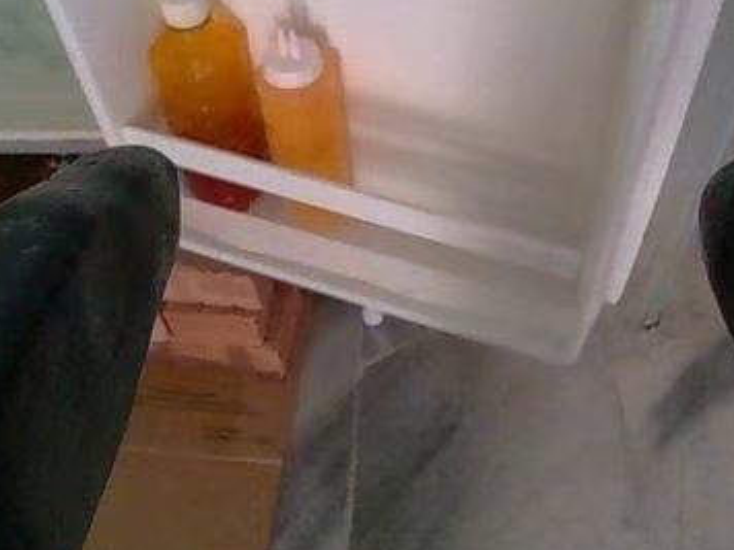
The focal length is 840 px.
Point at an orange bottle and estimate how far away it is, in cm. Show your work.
Location: (299, 81)
Opposite edges: (263, 112), (343, 102)
Size in the image = √((343 - 263)² + (112 - 102)²) = 81 px
Real size ≈ 5.3 cm
Depth = focal length · real size / size in the image = 840 · 5.3 / 81 = 55.0 cm
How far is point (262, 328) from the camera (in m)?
0.817
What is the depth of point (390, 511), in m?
0.803
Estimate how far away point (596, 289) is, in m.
0.518
